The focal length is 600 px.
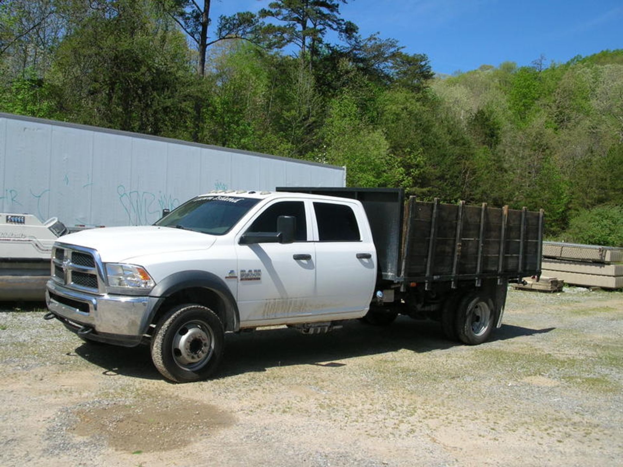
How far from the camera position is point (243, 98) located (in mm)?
32031

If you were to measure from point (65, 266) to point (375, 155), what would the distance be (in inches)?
1006

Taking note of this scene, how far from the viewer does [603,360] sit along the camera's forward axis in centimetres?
849

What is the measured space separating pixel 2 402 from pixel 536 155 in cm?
4694

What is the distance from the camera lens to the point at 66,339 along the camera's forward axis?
7.60 m

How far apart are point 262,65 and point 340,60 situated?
17.6ft

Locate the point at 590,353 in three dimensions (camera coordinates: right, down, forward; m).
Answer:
(4.14, 1.79, 8.90)

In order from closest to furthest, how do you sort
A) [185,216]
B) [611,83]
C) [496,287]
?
[185,216] < [496,287] < [611,83]

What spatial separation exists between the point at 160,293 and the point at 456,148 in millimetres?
39755

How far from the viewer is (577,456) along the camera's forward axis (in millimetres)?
4820

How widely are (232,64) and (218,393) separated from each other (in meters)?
39.8

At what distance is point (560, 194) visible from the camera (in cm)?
4312

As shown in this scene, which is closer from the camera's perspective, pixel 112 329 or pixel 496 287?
pixel 112 329

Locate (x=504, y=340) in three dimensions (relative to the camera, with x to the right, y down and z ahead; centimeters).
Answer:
(316, 175, 980)

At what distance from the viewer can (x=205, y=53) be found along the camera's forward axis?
31938 mm

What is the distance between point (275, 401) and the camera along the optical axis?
5.71 metres

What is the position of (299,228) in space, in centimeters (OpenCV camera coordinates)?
(-14, -6, 716)

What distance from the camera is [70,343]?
7402 millimetres

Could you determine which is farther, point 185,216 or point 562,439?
point 185,216

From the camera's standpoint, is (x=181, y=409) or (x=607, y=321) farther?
(x=607, y=321)

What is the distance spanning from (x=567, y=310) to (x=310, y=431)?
35.1 ft

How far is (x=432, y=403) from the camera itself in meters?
5.97

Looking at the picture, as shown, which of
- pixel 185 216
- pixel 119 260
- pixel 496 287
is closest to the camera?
pixel 119 260
